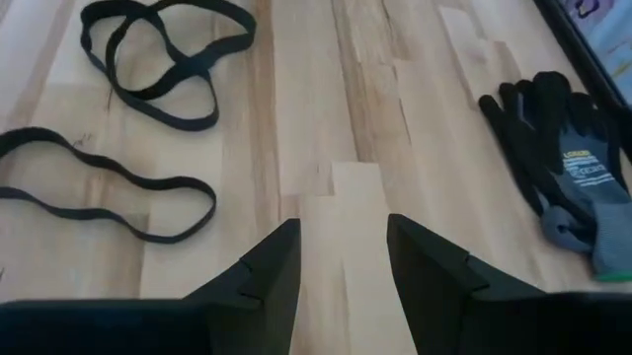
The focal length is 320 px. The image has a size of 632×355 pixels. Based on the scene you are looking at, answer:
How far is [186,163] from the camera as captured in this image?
0.792 feet

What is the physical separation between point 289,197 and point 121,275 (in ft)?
0.40

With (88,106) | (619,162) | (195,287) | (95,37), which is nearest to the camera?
(195,287)

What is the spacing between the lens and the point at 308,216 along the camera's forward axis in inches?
9.63

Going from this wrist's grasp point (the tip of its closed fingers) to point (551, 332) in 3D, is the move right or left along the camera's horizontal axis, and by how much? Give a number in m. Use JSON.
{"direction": "right", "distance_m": 0.020}

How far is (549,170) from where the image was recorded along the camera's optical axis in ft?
1.02

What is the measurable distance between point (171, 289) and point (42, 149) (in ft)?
0.44

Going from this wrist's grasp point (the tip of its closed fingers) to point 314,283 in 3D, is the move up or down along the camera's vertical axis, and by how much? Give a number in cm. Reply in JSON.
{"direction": "down", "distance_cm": 5.5}

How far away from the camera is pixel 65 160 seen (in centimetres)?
22.2

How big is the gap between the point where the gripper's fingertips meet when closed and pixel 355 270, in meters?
0.14

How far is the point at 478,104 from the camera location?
1.145 ft

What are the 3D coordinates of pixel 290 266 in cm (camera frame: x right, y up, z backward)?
(-0.6, -2.2, -8.0)

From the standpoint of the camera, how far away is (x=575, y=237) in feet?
0.91

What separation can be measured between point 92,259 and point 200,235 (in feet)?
0.21

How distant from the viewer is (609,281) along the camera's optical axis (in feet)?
0.88

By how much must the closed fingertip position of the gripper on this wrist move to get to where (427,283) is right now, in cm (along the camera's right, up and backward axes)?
(1.6, -0.6, 3.4)

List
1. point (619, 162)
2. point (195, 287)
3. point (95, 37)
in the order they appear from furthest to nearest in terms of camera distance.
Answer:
point (619, 162)
point (95, 37)
point (195, 287)

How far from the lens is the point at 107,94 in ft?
0.83

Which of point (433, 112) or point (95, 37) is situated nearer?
point (95, 37)

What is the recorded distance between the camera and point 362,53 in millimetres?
344

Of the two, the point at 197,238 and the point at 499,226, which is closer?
the point at 197,238

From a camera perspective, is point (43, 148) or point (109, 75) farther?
point (109, 75)

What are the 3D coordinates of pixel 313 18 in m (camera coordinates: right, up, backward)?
(0.000, 0.175, -0.351)

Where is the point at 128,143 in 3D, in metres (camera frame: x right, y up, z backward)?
(-0.137, 0.025, -0.238)

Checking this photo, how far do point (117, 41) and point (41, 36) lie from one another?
55mm

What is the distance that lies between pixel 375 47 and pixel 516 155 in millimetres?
183

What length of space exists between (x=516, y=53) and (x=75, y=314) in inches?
20.00
